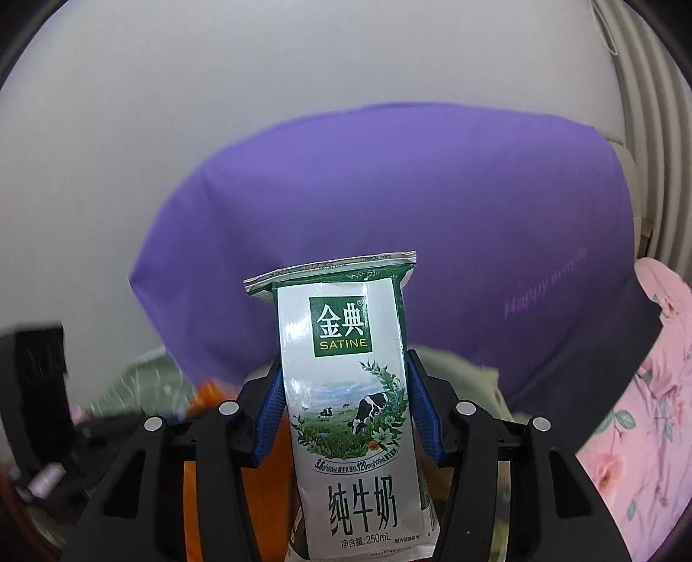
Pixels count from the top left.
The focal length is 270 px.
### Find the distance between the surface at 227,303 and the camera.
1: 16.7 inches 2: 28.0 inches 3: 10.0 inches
3: 10.0 inches

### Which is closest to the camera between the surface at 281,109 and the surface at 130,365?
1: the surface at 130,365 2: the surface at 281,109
2: the surface at 281,109

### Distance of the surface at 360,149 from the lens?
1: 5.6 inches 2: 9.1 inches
2: 9.1 inches

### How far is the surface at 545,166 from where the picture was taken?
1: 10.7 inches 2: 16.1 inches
1: 10.7 inches

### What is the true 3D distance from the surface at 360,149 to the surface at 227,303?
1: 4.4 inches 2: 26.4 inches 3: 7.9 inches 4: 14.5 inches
3: 7.9 inches

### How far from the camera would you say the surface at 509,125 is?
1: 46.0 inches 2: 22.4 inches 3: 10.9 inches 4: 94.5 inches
3: 10.9 inches

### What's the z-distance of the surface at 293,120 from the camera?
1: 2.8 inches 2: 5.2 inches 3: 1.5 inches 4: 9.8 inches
4: 9.8 inches

